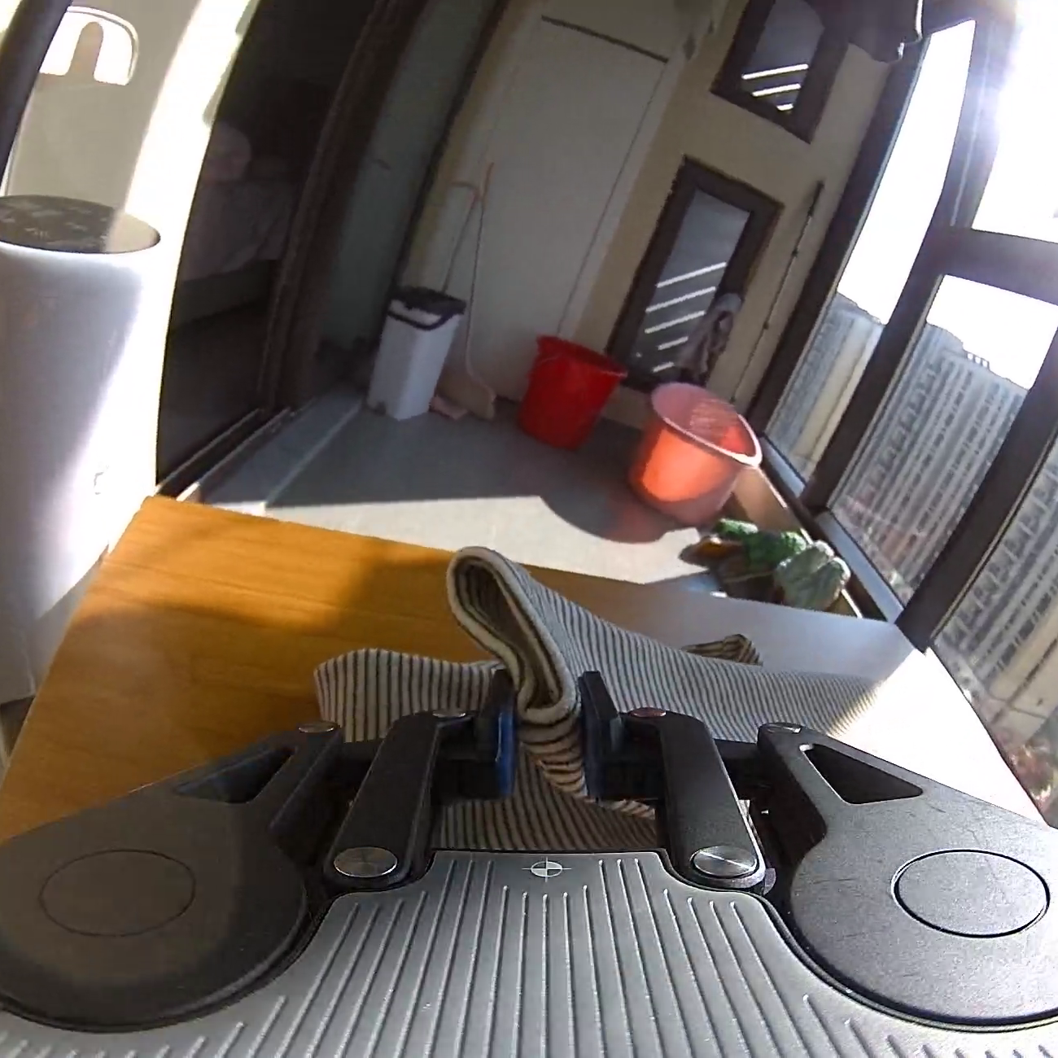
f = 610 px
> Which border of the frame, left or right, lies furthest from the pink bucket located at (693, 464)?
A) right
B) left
B
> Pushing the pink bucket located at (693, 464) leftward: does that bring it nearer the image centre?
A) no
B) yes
B
